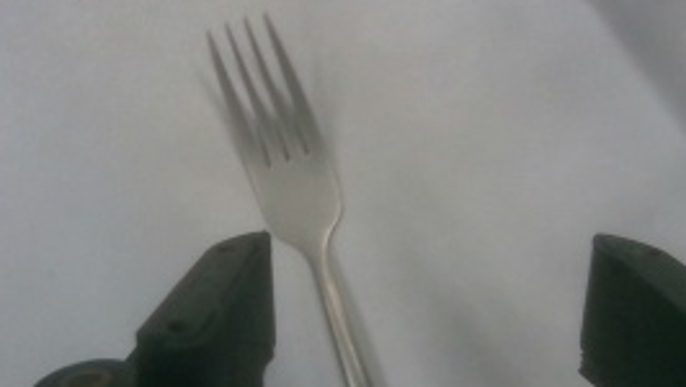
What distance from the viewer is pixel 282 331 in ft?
0.532

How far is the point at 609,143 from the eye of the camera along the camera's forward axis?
0.541ft

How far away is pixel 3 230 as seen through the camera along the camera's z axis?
17.5 centimetres

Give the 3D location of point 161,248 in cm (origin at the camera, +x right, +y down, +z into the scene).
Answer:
(-5.4, 1.7, 17.0)

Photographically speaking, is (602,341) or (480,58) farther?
(480,58)

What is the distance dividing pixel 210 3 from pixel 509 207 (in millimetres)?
113

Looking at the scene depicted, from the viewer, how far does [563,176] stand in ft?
0.538

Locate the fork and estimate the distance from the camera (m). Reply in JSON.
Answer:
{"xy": [315, 243], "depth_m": 0.167}

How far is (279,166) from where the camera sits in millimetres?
172

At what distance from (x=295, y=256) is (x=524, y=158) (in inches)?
2.93

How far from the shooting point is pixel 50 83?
184 mm

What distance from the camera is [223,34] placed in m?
0.183

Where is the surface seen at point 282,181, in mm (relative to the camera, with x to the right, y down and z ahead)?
(-18, -3, 171)

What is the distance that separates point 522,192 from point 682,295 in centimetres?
9.3

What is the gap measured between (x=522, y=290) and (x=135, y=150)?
0.124m

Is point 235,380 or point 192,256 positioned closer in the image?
point 235,380

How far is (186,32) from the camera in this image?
0.184 metres
